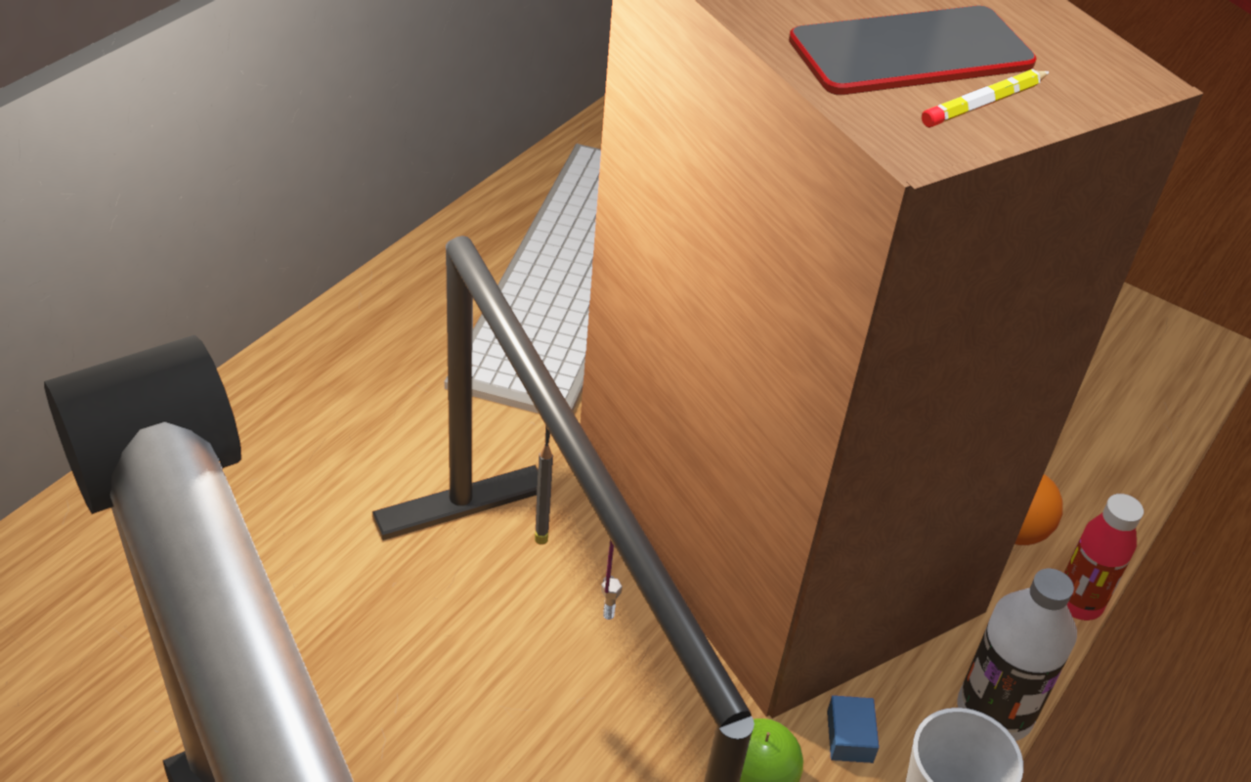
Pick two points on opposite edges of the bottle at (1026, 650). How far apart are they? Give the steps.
Actual span ≈ 6.4 cm
Edges: (985, 630), (1062, 668)
Span in the image = √((1062 - 985)² + (668 - 630)²) = 86 px
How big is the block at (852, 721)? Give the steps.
Actual span ≈ 5.1 cm
Edges: (852, 697), (852, 761)
Span in the image = 761 - 697 = 64 px
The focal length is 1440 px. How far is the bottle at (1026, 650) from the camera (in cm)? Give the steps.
Distance = focal length × actual span / span in the image = 1440 × 6.4 / 86 = 107.2 cm
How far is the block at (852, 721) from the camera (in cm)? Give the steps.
Distance = focal length × actual span / span in the image = 1440 × 5.1 / 64 = 114.7 cm
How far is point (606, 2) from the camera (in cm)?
172.9
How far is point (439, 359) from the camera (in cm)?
146.8
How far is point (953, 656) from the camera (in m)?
1.25
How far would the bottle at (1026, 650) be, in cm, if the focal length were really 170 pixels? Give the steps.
Distance = focal length × actual span / span in the image = 170 × 6.4 / 86 = 12.7 cm
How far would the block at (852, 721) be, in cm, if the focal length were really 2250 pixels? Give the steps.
Distance = focal length × actual span / span in the image = 2250 × 5.1 / 64 = 179.3 cm
